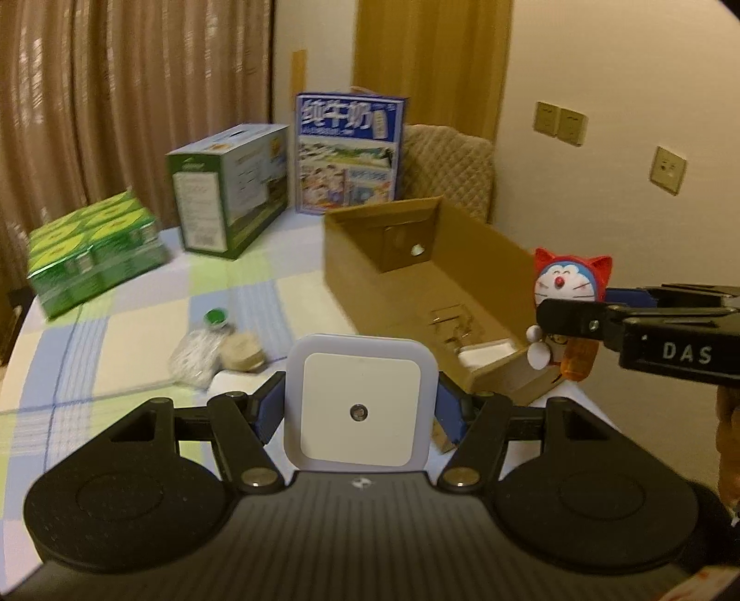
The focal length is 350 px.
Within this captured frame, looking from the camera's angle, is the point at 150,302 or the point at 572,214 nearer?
the point at 150,302

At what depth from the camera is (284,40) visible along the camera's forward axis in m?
1.039

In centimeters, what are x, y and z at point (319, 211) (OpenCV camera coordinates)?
(-9.6, -19.0, 77.4)

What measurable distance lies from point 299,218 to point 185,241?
0.264 meters

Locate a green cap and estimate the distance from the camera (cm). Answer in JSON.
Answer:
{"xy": [215, 319], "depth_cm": 43.4}

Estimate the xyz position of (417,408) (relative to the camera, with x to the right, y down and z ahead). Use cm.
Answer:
(2.2, 4.5, 13.1)

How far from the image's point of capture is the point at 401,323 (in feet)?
1.125

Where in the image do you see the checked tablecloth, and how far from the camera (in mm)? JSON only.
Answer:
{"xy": [116, 338], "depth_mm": 422}

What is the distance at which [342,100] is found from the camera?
0.615 meters

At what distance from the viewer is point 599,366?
0.793 meters

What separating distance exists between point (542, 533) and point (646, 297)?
0.180 meters

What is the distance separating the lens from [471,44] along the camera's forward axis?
73.9 cm

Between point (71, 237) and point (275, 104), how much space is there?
110.6 cm

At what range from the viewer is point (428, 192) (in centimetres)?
88.2

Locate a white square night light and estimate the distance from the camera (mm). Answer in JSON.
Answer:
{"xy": [361, 398], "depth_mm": 133}

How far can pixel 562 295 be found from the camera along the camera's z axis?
6.41 inches

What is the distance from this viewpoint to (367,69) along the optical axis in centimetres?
68.6

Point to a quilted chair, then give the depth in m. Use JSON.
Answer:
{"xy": [453, 162], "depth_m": 0.874}

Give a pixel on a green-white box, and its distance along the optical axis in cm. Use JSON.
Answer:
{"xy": [231, 190], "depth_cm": 54.6}

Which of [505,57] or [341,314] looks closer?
[341,314]

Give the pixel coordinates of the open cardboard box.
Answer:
(370, 259)

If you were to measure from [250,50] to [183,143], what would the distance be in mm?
504

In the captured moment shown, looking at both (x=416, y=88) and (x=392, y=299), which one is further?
(x=416, y=88)
